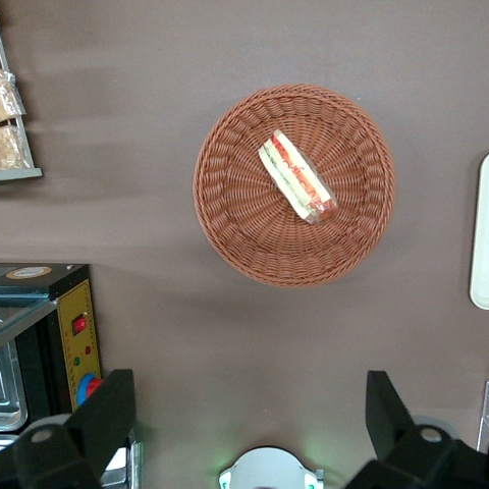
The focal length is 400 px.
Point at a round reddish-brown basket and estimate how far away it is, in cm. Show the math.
Position in the image: (238, 223)
Opposite edges: (193, 185), (395, 185)
Size in the image = 395 - 193 = 202 px
Physical size ≈ 29.2 cm
Depth = focal length · physical size / size in the image = 400 · 29.2 / 202 = 57.8 cm
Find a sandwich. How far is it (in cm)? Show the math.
Position in the image: (297, 178)
Opposite edges: (280, 189), (312, 167)
Size in the image = √((312 - 280)² + (189 - 167)²) = 39 px
Physical size ≈ 5.1 cm
Depth = focal length · physical size / size in the image = 400 · 5.1 / 39 = 52.3 cm
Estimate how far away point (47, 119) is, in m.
0.610
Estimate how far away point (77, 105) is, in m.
0.604
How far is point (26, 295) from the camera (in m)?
0.550
